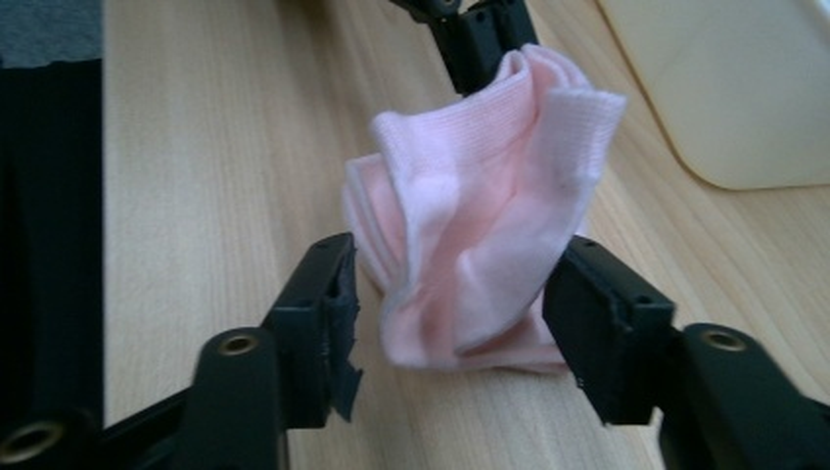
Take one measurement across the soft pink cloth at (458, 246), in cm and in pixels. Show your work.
Actual size ≈ 8.9 cm
Opposite edges: (430, 366), (503, 59)
Apparent size = √((503 - 430)² + (366 - 59)²) = 316 px
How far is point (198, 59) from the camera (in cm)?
18.0
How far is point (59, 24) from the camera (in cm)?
92.0
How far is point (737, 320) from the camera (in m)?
0.173
